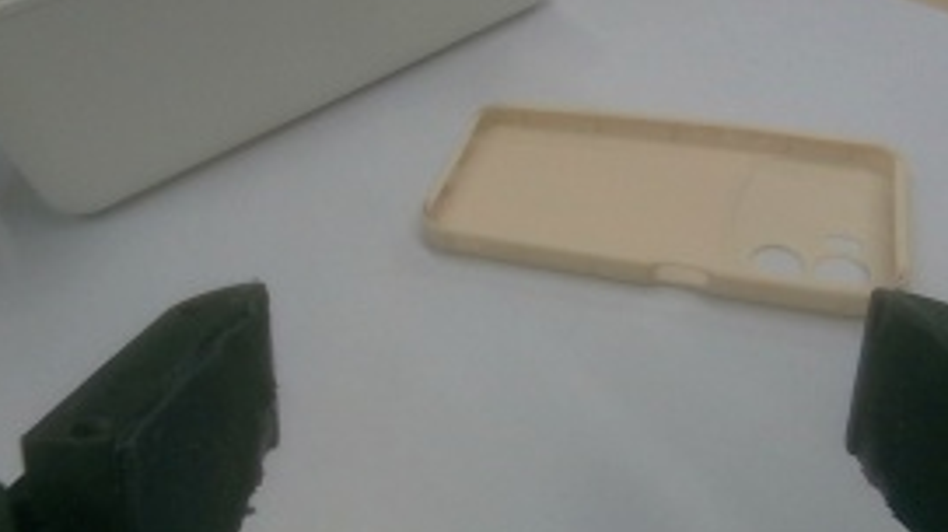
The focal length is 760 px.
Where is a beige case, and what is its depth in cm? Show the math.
Location: (662, 197)
Edge pixels: (444, 171), (908, 237)
Apparent span = √((908 - 444)² + (237 - 171)²) = 469 px
Real span ≈ 17.0 cm
Depth = focal length × real span / apparent span = 760 × 17.0 / 469 = 27.5 cm
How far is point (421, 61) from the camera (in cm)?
37.4
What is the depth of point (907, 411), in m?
0.087
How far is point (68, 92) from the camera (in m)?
0.279
